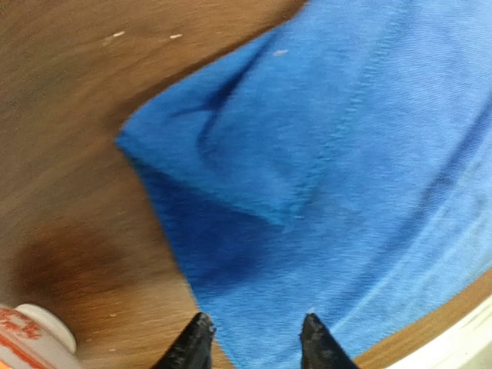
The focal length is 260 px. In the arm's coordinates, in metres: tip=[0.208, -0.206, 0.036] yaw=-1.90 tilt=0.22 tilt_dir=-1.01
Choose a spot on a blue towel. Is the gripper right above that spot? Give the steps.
Blue towel: pixel (313, 168)
Going straight down, the gripper lands at: (246, 284)
Gap right in the image ≈ 0.029 m
Gap up in the image ≈ 0.057 m
Image right, in the arm's axes = (cos(yaw), sin(yaw)) = (cos(-1.90), sin(-1.90)) = (-0.323, -0.946)
Image up, in the arm's axes = (-sin(yaw), cos(yaw)) = (0.946, -0.323)
Move = gap right × image right + gap up × image up = 0.029 × (-0.323, -0.946) + 0.057 × (0.946, -0.323) = (0.045, -0.046) m
New position = tip + move = (0.208, -0.206) + (0.045, -0.046) = (0.253, -0.252) m
Length of the move = √(0.045² + (-0.046)²) = 0.064 m
Lined up (within 0.02 m)? 0.064 ≥ 0.02, so no
